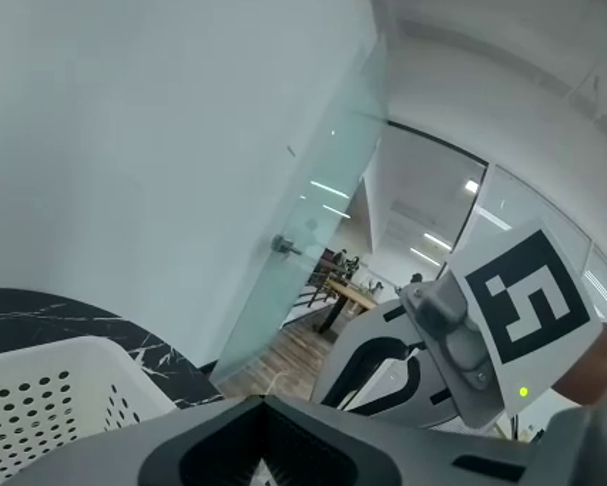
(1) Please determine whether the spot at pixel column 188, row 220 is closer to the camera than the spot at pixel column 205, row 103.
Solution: Nope.
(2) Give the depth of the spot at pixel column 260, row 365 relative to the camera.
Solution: 154.5 cm.
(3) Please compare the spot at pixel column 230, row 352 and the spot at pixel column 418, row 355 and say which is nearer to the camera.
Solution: The spot at pixel column 418, row 355.
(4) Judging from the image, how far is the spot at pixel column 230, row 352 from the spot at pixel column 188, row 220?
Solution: 81.3 cm.
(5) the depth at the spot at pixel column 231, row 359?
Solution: 109.6 cm.
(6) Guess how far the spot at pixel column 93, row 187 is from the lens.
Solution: 35.6 cm.
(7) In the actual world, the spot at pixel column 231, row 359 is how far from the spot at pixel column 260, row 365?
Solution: 55.4 cm.
